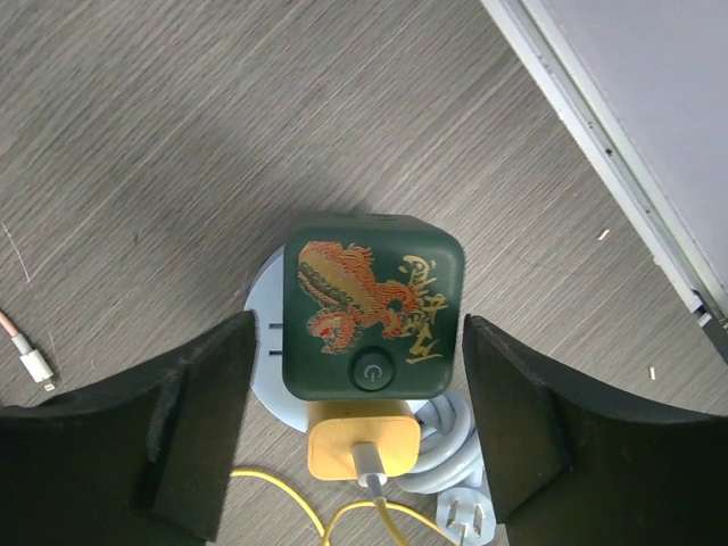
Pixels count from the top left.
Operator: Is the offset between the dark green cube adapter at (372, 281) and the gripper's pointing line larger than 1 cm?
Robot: yes
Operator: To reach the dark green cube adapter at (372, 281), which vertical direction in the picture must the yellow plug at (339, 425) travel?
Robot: up
